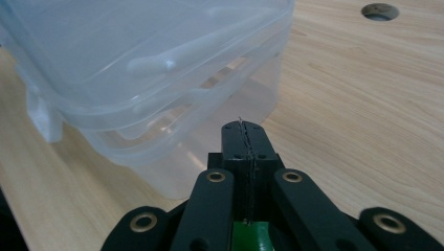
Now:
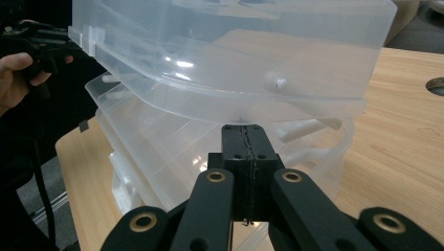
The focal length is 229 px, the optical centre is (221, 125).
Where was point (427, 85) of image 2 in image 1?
[363, 11]
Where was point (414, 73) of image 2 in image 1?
[353, 0]
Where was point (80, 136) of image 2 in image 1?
out of view
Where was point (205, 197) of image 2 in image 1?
on the gripper
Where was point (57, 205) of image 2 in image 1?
out of view
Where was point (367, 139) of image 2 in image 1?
[305, 58]
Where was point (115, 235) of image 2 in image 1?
on the gripper
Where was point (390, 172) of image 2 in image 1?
[322, 85]
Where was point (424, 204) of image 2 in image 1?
[346, 109]
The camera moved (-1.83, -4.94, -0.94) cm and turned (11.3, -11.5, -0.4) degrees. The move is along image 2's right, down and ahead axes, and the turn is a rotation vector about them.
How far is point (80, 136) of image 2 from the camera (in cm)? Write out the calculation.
Match in image 1: out of view, so can't triangulate
Depth by eye ≈ 51.8 cm
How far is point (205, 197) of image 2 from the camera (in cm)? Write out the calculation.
Match in image 1: it moves with the camera, so can't triangulate
Depth by eye ≈ 6.2 cm
